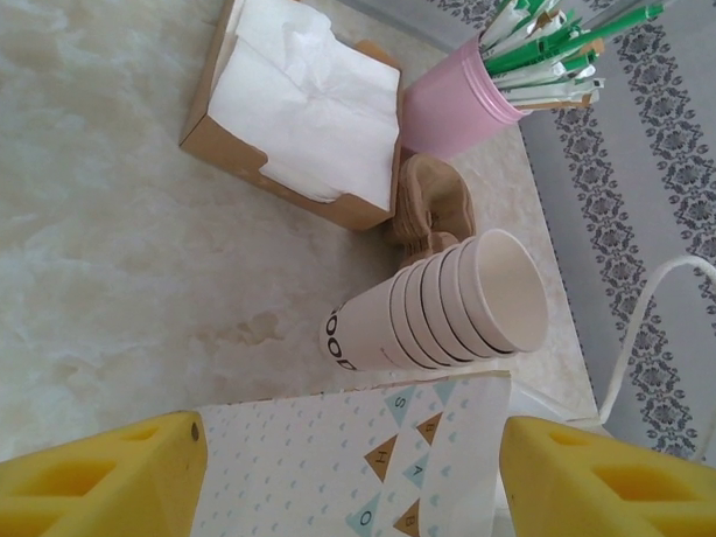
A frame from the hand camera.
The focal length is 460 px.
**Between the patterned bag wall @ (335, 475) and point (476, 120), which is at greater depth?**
point (476, 120)

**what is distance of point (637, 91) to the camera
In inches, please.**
30.3

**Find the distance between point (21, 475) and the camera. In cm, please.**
6.4

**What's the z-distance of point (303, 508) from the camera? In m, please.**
0.186

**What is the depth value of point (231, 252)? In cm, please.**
40.1

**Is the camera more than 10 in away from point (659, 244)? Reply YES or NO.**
YES

